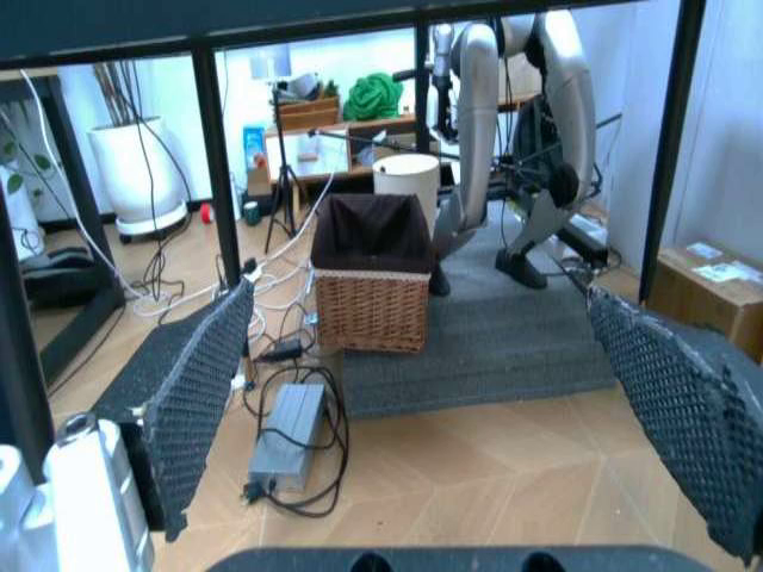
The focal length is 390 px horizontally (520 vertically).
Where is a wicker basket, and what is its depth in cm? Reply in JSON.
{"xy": [372, 309], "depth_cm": 102.5}
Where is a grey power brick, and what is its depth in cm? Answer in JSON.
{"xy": [279, 461], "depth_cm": 92.5}
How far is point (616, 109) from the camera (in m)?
1.775
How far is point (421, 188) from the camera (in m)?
1.386
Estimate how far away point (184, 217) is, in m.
2.405
